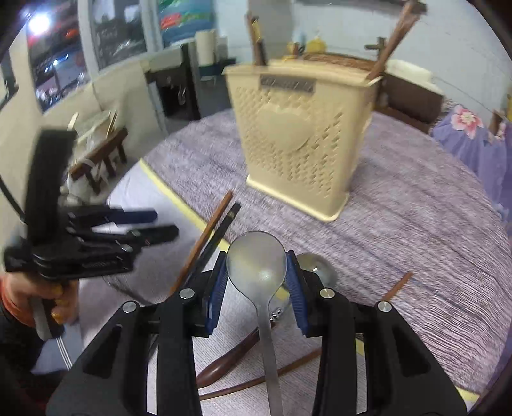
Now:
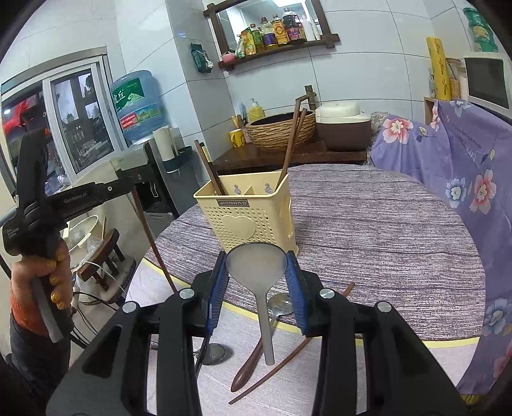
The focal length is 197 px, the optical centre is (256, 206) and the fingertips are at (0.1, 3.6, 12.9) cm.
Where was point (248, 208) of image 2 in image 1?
[310, 98]
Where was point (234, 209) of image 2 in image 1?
[284, 97]
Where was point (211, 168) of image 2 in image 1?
[260, 48]
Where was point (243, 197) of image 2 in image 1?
[308, 77]
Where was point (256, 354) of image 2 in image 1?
[247, 345]
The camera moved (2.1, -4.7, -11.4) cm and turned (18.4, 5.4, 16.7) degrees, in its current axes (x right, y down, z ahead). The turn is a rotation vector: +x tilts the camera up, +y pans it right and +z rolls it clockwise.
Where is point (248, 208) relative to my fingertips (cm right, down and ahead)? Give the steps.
Same point in image 1: (310, 98)
Lens distortion: too large to triangulate
Estimated depth: about 26.9 cm
Right of the camera = (x - centre x) * depth / focal length = (248 - 256) * 26.9 / 197 = -1.1 cm
Down from the camera = (y - centre y) * depth / focal length = (208 - 206) * 26.9 / 197 = 0.3 cm
Offset = (right, down, depth) - fingertips = (-1.1, 0.3, 26.9) - (0.1, 3.6, 12.9) = (-1.2, -3.3, 14.0) cm
Would closing now pinch that exact spot? no
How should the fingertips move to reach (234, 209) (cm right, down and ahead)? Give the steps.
Same point in image 1: (284, 97)
Lens distortion: too large to triangulate
Estimated depth: about 28.1 cm
Right of the camera = (x - centre x) * depth / focal length = (234 - 256) * 28.1 / 197 = -3.1 cm
Down from the camera = (y - centre y) * depth / focal length = (209 - 206) * 28.1 / 197 = 0.4 cm
Offset = (right, down, depth) - fingertips = (-3.1, 0.4, 28.1) - (0.1, 3.6, 12.9) = (-3.2, -3.2, 15.2) cm
Would closing now pinch that exact spot? no
